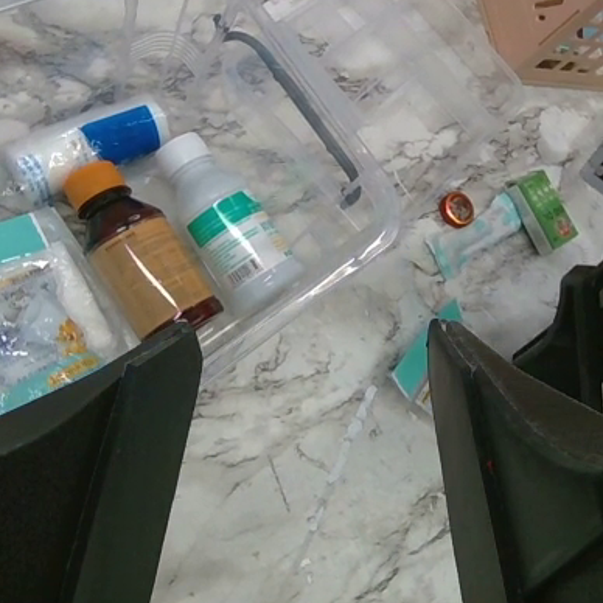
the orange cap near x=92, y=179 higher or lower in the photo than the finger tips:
Higher.
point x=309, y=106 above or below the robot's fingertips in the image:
Above.
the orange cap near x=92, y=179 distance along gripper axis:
0.144 m.
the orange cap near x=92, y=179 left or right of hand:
Left.
